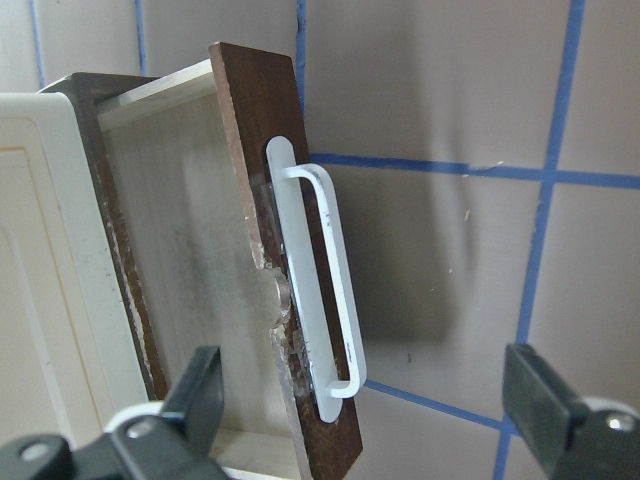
The physical width of the handle at pixel (281,157) comes out to four centimetres.
Physically, the handle at pixel (281,157) is about sixteen centimetres in length.
From the lens, the handle at pixel (281,157) is about thirty-one centimetres away.
